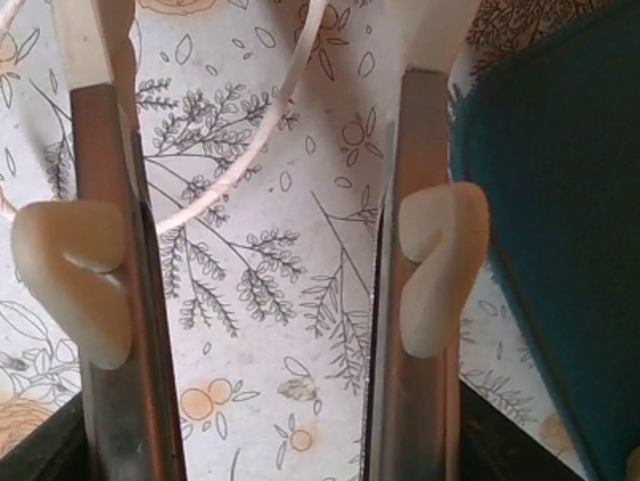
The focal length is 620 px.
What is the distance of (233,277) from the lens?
0.220 metres

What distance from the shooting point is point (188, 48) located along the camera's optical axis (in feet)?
0.658

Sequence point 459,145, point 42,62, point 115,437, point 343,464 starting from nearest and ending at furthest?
point 115,437
point 42,62
point 459,145
point 343,464

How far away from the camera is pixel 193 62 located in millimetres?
202

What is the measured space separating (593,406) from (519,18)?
5.96 inches

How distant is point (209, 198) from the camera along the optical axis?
0.212m

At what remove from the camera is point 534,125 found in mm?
228

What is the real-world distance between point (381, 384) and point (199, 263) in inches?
5.66

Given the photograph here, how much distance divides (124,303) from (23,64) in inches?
5.84

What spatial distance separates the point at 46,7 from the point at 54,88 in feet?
0.085

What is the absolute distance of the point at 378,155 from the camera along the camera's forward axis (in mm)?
222

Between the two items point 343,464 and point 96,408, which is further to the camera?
point 343,464

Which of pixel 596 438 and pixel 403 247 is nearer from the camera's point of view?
pixel 403 247

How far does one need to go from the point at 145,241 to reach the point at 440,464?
0.154 feet

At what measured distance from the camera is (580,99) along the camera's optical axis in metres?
0.229

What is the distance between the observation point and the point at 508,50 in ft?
0.737

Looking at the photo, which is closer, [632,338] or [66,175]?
[66,175]

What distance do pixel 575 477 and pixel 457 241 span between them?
0.028 meters

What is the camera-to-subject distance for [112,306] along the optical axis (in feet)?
0.247

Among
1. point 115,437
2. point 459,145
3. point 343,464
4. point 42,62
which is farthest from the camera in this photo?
point 343,464

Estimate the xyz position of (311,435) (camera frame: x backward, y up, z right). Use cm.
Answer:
(-23.8, -7.3, -0.4)

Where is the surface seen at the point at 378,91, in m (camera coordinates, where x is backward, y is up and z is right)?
(-0.217, 0.052, 0.020)

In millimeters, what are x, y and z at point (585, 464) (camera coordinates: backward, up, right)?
(-256, -86, 102)
